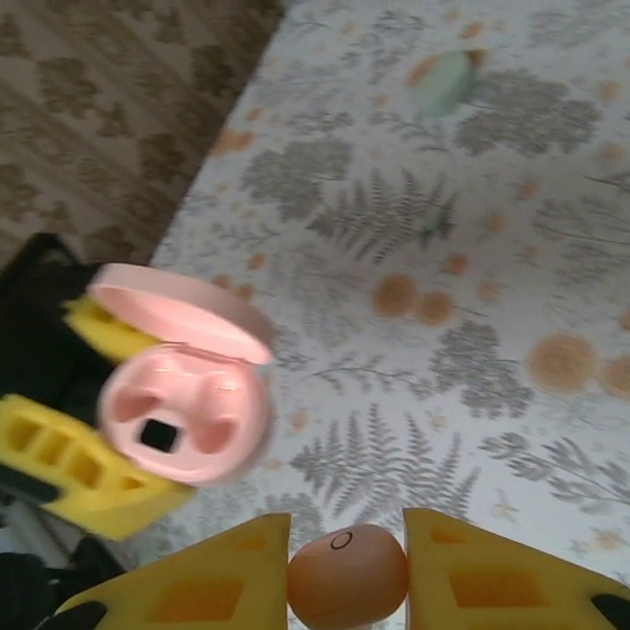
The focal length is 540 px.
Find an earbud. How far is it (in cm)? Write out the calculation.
Location: (346, 576)
Endpoints: (311, 542), (384, 618)
Apparent span = √((384 - 311)² + (618 - 542)²) = 105 px
Physical span ≈ 1.6 cm
Distance from the camera = focal length × physical span / apparent span = 540 × 1.6 / 105 = 8.2 cm
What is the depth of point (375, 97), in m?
0.555
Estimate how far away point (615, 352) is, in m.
0.342
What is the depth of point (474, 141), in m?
0.465
